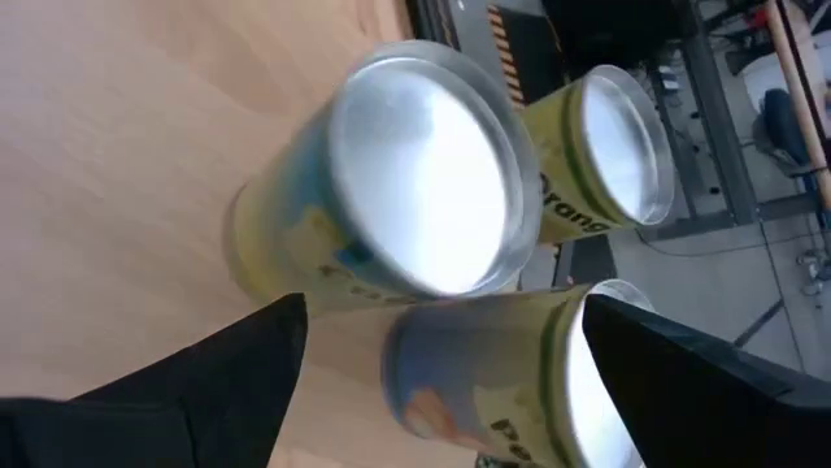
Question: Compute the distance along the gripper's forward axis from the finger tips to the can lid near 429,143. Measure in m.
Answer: 0.024 m

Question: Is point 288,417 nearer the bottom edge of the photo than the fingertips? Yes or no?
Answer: yes

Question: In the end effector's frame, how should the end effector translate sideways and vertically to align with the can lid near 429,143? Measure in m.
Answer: left 0.006 m and up 0.038 m

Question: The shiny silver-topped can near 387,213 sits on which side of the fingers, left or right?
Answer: left

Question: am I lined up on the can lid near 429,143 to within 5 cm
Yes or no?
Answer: yes

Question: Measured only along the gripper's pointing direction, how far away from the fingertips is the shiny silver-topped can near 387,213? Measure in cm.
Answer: 0.6 cm

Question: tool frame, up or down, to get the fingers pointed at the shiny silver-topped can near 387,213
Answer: up

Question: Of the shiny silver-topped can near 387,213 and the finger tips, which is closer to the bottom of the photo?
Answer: the finger tips

